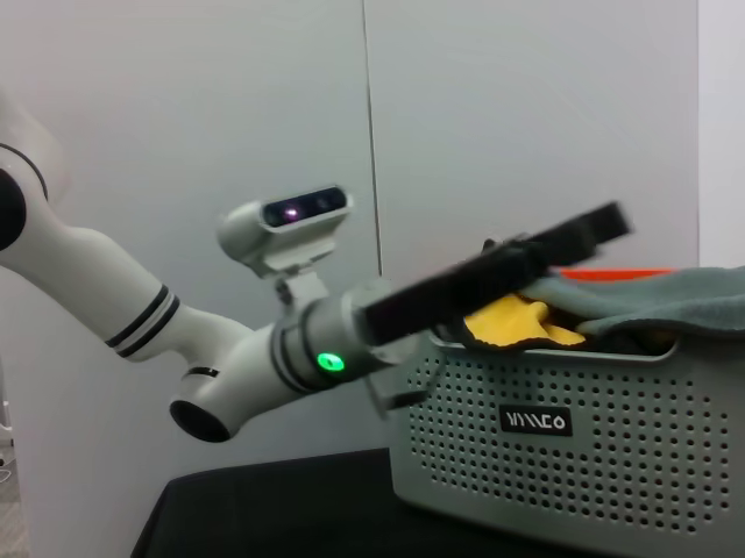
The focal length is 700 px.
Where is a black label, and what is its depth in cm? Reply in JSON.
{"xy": [550, 421], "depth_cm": 52.7}
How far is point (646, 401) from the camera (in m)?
0.485
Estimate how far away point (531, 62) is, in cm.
76.7
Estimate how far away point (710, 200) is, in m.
0.821
